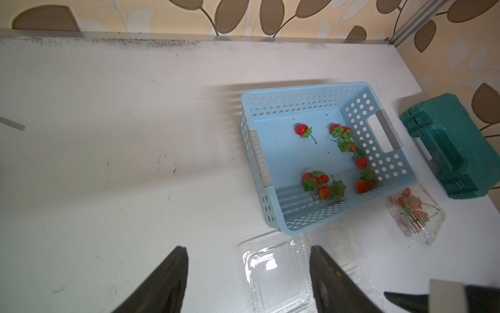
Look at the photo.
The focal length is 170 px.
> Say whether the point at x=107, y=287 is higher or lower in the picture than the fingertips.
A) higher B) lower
B
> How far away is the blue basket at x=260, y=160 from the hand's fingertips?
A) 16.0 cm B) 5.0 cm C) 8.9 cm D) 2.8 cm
A
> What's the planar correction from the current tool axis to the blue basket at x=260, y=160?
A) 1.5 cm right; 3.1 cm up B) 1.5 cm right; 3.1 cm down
B
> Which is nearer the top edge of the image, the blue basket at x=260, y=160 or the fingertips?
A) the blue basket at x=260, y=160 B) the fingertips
A
